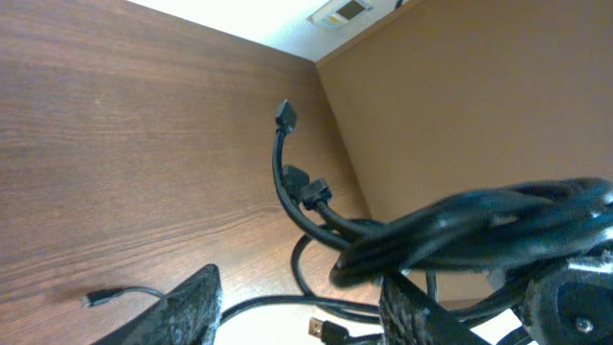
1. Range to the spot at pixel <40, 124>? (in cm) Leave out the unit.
36.7
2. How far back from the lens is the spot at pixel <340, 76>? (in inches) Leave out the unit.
39.4
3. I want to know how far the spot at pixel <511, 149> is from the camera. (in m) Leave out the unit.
0.790
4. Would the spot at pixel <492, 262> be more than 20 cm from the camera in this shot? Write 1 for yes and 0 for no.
0
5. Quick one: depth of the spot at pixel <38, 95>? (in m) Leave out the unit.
0.374
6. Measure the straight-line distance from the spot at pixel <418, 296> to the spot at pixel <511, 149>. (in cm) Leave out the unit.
87.6
